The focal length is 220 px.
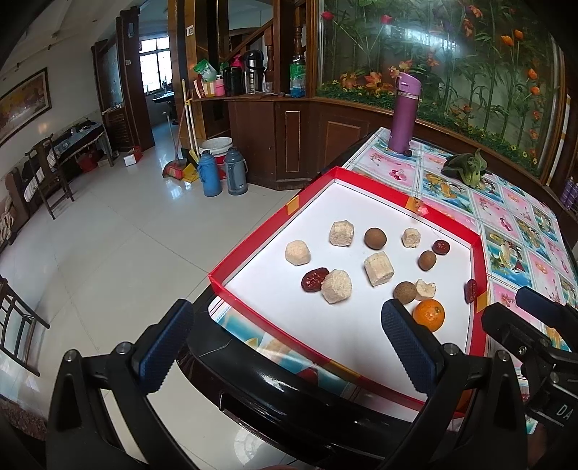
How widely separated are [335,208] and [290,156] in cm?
136.8

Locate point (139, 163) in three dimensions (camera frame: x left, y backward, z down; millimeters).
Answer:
(1928, -2339, -987)

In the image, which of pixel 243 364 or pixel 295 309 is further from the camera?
pixel 295 309

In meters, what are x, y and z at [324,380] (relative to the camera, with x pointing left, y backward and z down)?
(-0.030, -0.150, 0.113)

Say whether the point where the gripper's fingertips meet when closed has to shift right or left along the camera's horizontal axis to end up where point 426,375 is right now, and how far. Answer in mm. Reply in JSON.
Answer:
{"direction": "right", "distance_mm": 51}

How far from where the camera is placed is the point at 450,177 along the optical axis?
1.407 ft

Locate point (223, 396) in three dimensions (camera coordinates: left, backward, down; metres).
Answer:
(0.053, -0.147, 0.132)

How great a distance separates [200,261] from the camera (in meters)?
1.22

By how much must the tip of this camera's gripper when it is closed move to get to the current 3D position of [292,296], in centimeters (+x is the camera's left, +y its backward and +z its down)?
(-0.6, -7.0, 1.8)

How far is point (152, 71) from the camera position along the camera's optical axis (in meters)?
3.21

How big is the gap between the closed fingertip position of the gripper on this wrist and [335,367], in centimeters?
6.7

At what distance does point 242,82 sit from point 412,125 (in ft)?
4.58

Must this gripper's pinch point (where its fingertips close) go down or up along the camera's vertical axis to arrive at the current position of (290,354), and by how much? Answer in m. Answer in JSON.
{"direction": "down", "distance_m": 0.060}

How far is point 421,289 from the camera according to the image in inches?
7.42

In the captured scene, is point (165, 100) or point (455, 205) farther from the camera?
point (165, 100)

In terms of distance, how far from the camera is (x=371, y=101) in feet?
3.67

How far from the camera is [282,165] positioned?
5.213 ft

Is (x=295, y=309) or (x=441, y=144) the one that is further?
(x=441, y=144)

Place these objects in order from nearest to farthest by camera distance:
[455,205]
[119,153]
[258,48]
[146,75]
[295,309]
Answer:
1. [295,309]
2. [455,205]
3. [258,48]
4. [119,153]
5. [146,75]

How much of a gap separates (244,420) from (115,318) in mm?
1215

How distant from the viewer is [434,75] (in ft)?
2.70

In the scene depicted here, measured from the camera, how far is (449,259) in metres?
0.24

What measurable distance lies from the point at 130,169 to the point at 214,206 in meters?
1.73

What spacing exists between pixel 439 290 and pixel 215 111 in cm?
213.6

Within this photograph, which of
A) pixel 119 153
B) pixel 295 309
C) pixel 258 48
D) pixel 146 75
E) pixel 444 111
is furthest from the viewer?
pixel 146 75

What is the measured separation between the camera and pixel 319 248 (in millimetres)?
244

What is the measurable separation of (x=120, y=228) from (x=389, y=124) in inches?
81.37
